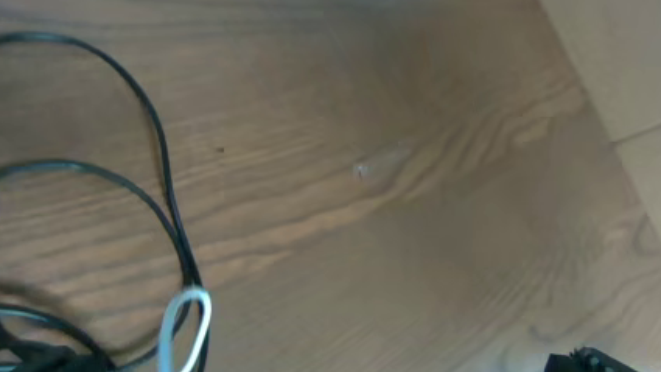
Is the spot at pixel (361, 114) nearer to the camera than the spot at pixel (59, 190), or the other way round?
spot at pixel (59, 190)
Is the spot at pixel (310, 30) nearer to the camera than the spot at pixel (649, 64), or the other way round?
spot at pixel (310, 30)
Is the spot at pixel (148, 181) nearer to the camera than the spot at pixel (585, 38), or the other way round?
spot at pixel (148, 181)
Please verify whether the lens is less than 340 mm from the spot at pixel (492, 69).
no
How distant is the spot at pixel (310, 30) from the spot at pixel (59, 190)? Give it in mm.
285
